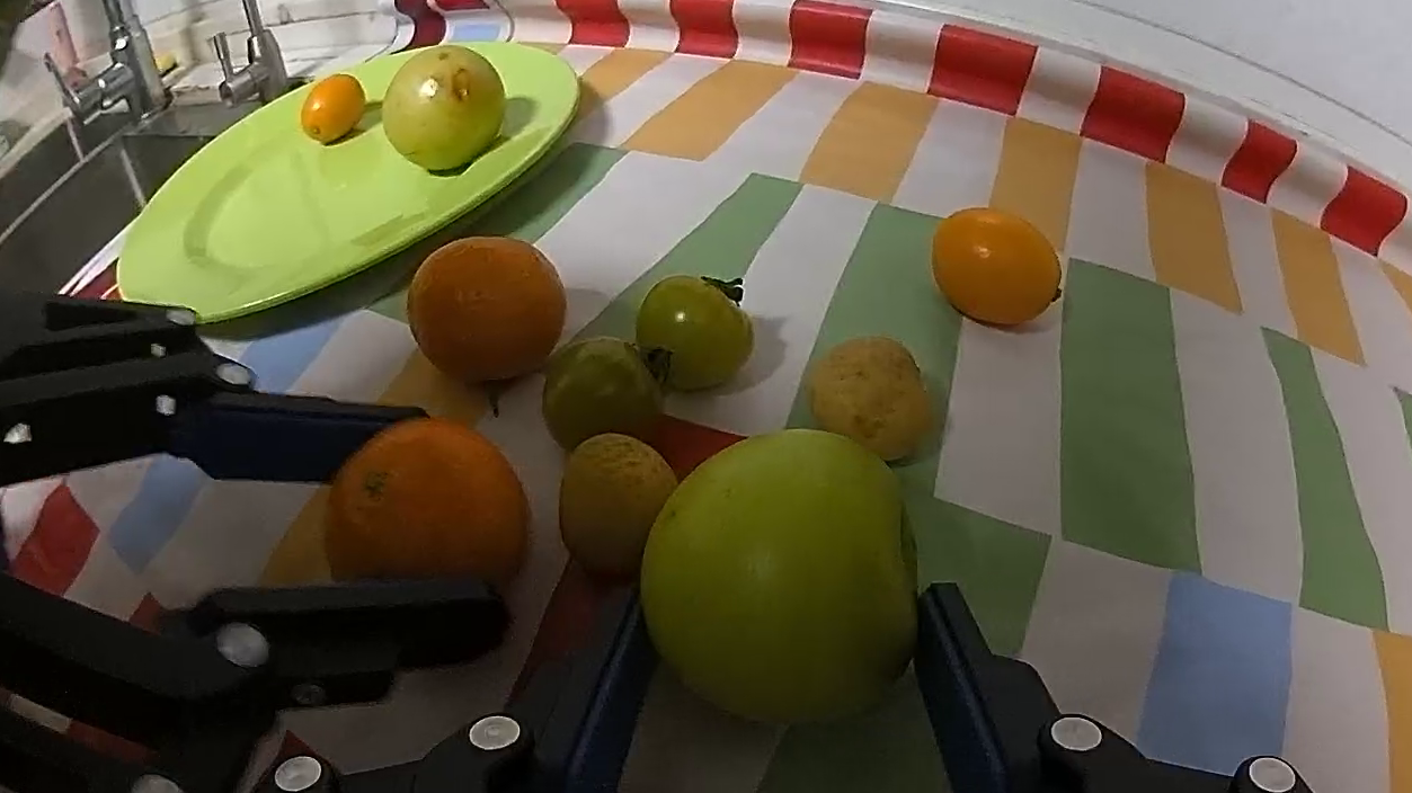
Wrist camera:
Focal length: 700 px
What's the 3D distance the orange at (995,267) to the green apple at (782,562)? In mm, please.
121 millimeters
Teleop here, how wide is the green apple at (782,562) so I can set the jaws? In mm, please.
43 millimeters
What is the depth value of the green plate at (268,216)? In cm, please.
22.5 centimeters
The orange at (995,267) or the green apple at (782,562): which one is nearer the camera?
the green apple
